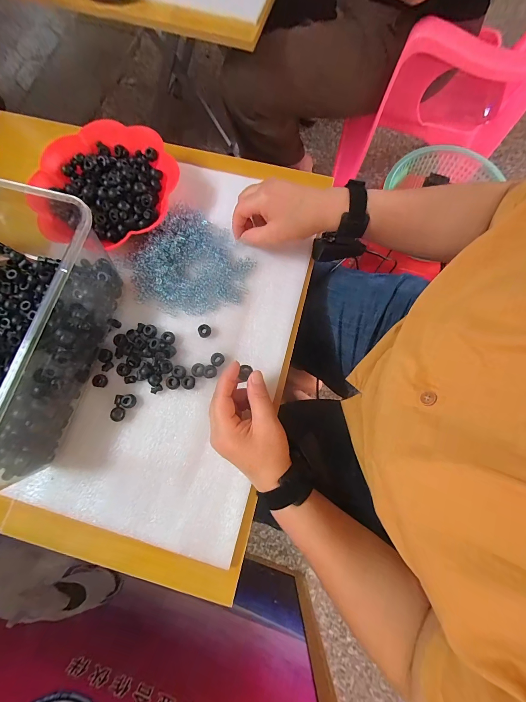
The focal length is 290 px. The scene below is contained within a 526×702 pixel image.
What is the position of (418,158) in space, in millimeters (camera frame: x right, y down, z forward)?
(322, -399, 613)

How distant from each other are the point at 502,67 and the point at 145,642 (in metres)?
1.080

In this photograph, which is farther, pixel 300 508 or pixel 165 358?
pixel 165 358

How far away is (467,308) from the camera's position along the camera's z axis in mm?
244

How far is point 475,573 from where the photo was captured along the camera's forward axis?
173mm

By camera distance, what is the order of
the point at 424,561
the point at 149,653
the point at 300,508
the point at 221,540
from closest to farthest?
the point at 424,561 → the point at 300,508 → the point at 221,540 → the point at 149,653

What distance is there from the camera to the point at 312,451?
1.193 ft

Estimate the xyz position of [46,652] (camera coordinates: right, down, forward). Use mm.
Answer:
(-279, 389, 369)

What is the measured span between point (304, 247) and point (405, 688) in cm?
48.6

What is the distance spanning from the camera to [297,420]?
41.4cm

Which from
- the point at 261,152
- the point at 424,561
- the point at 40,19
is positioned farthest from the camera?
the point at 40,19

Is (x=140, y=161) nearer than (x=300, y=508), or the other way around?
(x=300, y=508)

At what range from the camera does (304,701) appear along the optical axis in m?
0.398

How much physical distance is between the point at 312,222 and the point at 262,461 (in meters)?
0.290

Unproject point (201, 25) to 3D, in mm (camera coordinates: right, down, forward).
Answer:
(-112, -583, 527)

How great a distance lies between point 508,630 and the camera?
0.164 m

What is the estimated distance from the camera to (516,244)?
23.2 centimetres

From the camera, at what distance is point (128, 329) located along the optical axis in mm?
399

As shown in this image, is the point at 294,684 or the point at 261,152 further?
the point at 261,152

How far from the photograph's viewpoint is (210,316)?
0.401 metres

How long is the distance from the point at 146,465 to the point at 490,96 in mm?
979

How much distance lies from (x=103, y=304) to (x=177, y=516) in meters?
0.270

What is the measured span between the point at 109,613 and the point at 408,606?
42.5 centimetres
